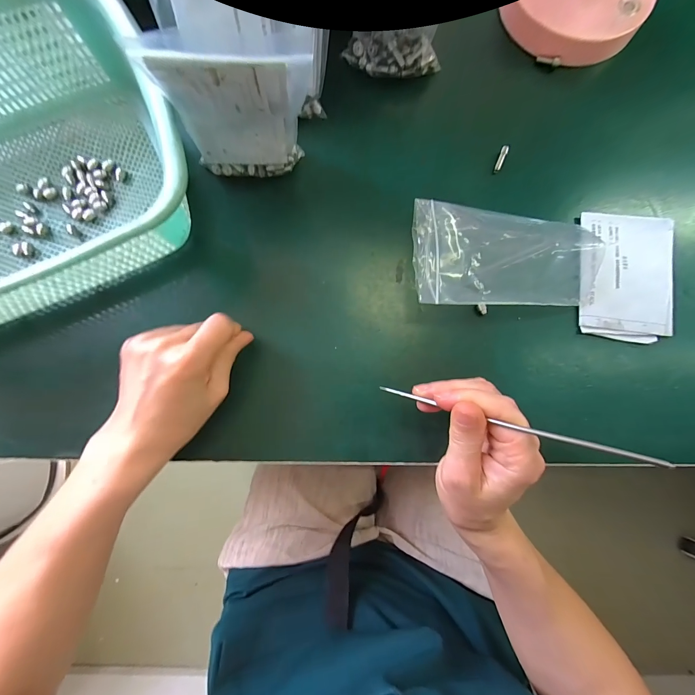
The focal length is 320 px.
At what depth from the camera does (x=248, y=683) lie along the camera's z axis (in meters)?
0.244

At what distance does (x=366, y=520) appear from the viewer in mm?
439

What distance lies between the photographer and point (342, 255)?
34.2cm

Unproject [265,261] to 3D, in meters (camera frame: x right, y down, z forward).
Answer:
(-0.088, -0.091, 0.341)

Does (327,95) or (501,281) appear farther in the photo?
(327,95)

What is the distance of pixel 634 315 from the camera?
0.266 meters

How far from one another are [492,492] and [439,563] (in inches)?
9.75

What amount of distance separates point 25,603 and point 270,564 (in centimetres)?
22.1

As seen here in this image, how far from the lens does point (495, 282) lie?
27.0 centimetres

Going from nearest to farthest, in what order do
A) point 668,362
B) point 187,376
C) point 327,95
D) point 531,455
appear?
point 531,455, point 187,376, point 668,362, point 327,95

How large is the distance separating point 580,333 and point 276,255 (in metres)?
0.292

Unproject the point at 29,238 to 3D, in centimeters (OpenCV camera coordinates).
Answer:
(-27.2, -9.3, 27.4)

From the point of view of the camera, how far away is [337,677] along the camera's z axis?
22.0cm

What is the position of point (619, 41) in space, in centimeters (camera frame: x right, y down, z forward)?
(25.0, -28.1, 29.4)

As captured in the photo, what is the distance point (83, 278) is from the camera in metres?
0.239

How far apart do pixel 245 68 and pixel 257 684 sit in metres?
0.414

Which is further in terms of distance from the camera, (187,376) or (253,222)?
(253,222)

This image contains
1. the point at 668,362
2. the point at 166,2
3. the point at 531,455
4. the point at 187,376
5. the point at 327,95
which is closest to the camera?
the point at 531,455

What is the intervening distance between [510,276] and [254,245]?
0.245m

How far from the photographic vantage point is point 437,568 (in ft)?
1.211

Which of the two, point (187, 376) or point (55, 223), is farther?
point (55, 223)

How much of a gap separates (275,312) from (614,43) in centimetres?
41.2

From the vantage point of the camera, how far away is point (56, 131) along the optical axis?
0.287 m
